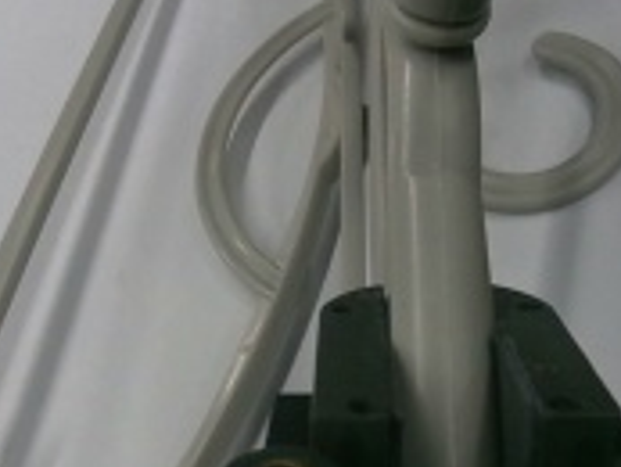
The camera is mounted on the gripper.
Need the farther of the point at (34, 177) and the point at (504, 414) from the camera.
The point at (34, 177)

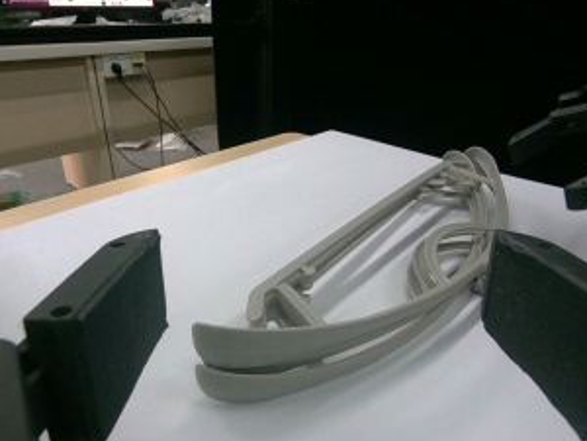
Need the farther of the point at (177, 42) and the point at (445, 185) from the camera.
The point at (177, 42)

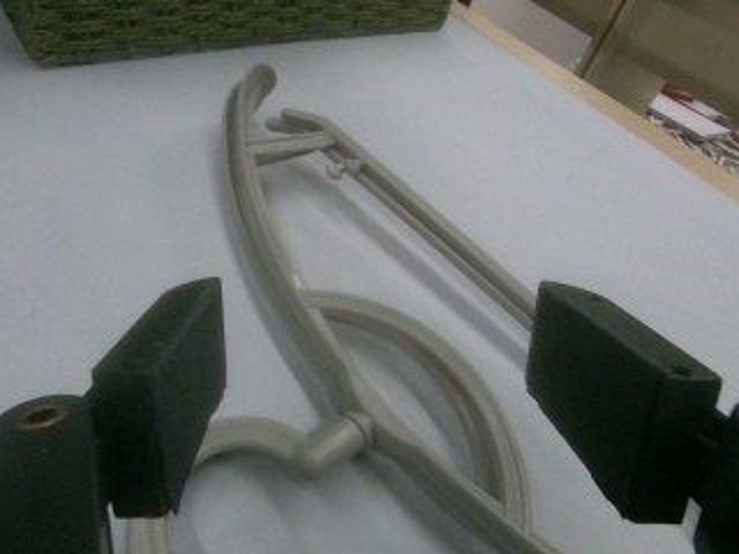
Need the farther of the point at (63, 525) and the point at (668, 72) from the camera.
The point at (668, 72)

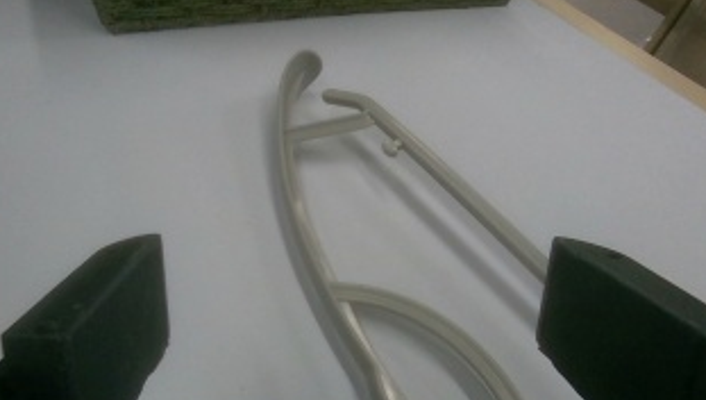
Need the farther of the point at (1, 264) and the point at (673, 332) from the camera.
The point at (1, 264)

